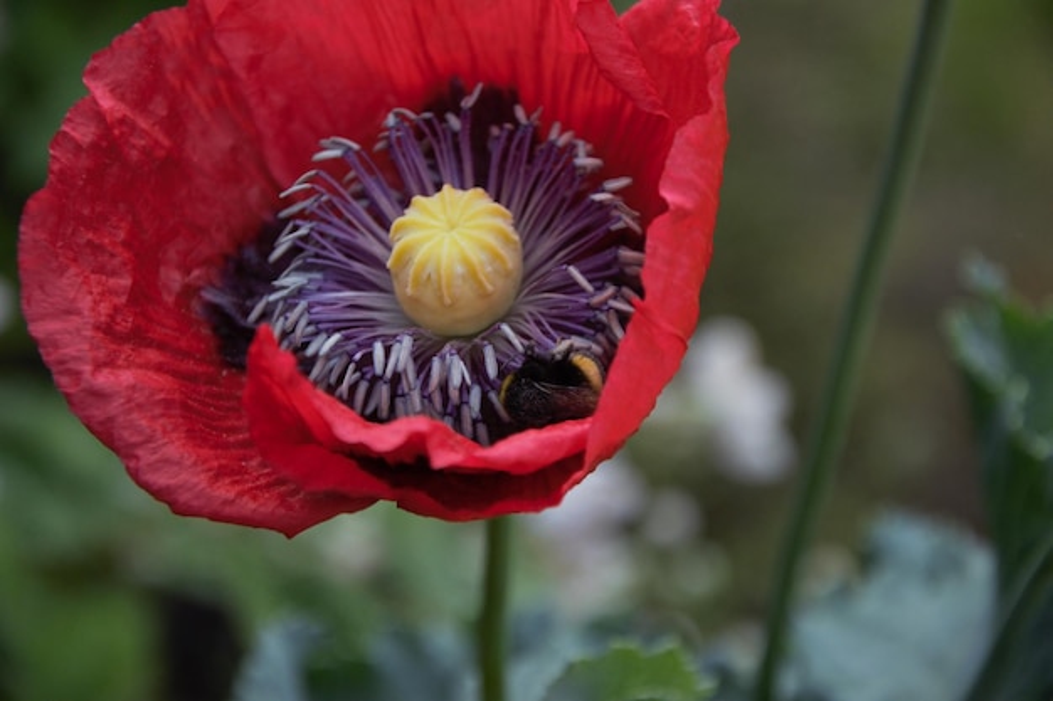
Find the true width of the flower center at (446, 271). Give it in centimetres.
5.9
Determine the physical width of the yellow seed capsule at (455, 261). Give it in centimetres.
1.8
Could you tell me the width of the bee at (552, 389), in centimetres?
0.9
